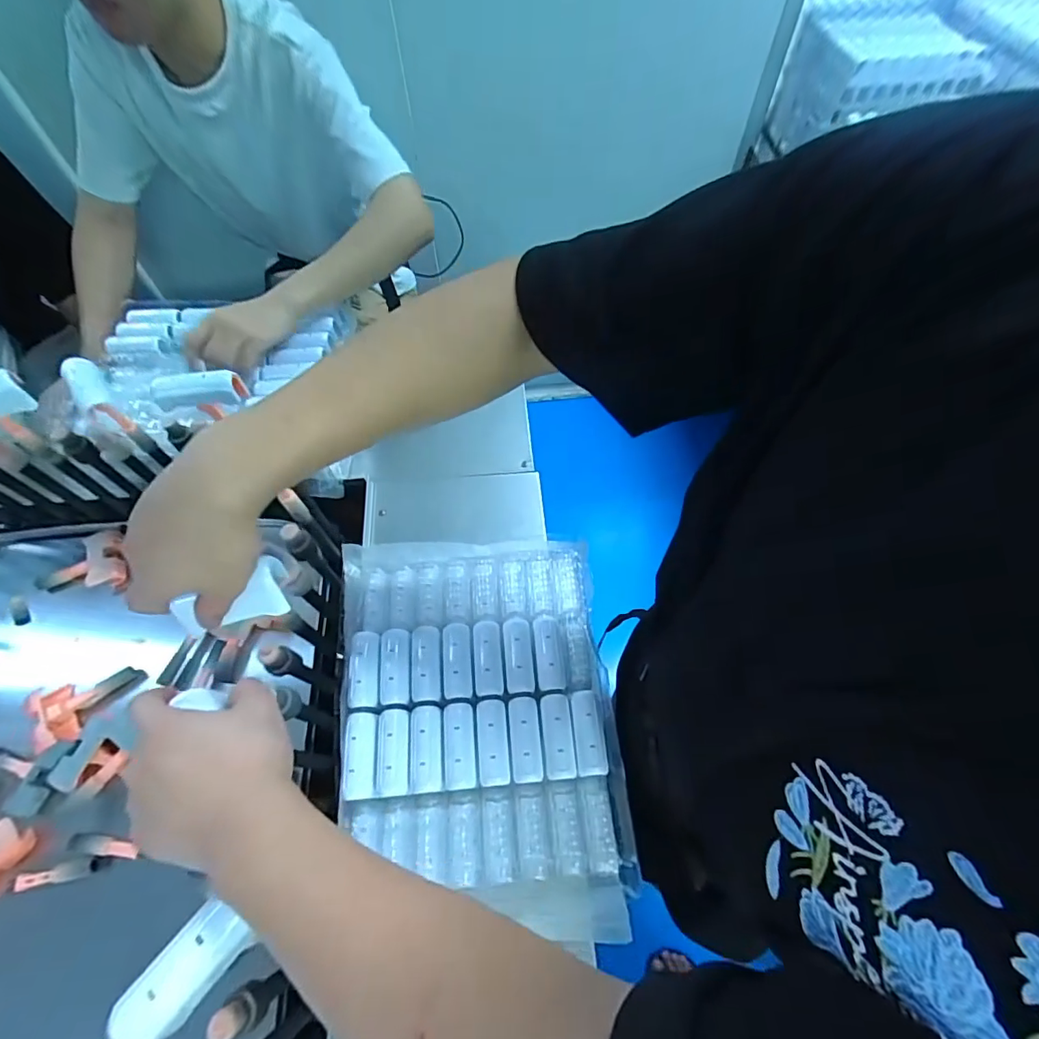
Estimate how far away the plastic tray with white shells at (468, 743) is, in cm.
51.9
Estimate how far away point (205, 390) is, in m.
0.481
